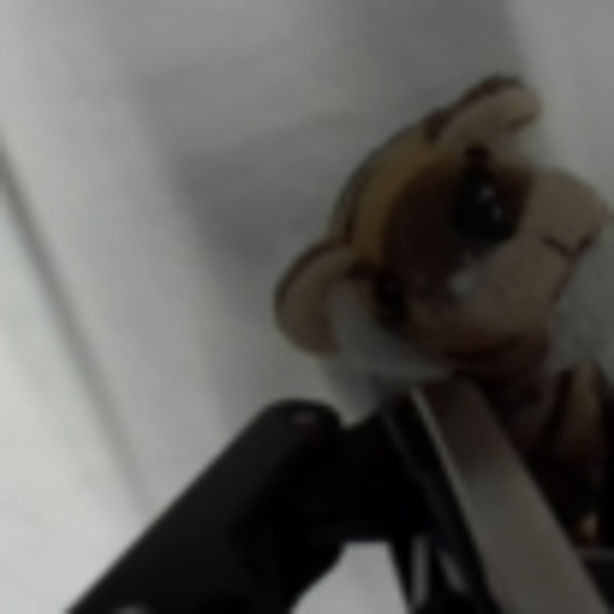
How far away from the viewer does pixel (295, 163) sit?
Depth: 184 mm.
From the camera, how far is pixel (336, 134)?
The depth is 181 mm.
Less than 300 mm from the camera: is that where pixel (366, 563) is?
Yes
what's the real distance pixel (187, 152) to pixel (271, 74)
~29 mm
